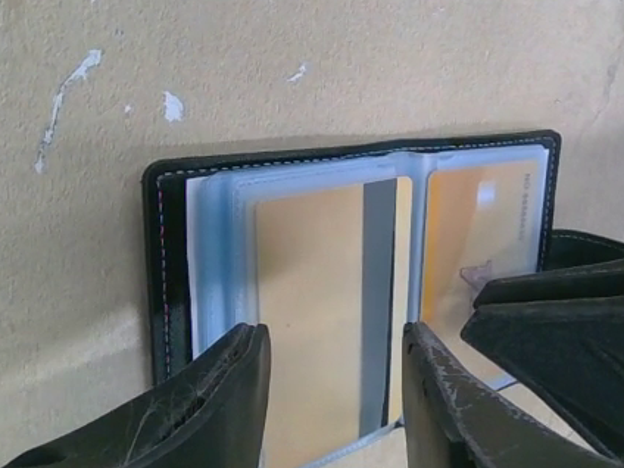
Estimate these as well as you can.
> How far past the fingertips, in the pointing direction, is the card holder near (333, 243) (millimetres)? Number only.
41
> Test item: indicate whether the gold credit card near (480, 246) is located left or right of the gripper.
right
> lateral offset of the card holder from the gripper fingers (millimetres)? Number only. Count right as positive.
-2
